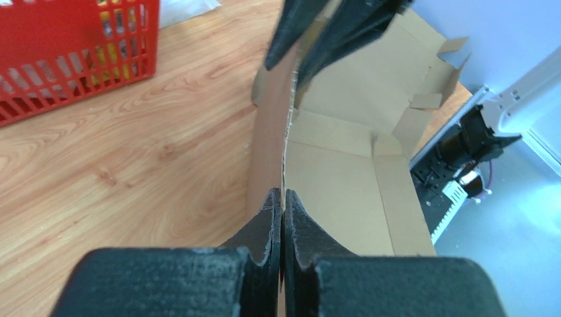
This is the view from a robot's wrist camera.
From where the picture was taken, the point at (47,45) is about 313 mm away.
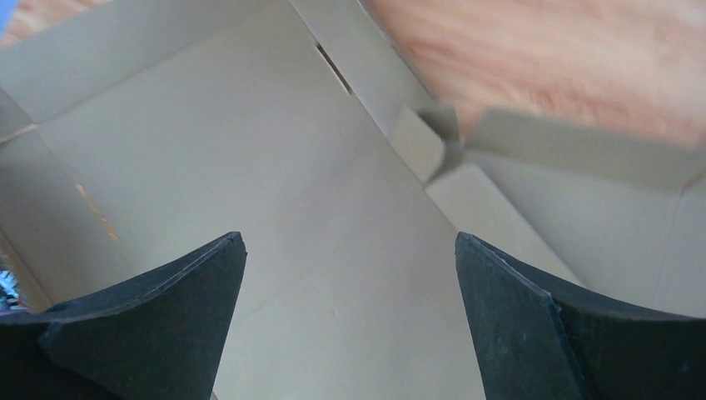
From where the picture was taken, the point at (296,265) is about 314 mm away.
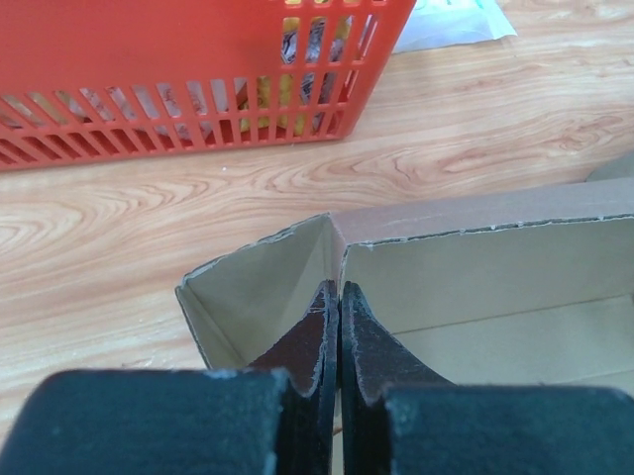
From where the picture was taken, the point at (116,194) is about 363 mm away.
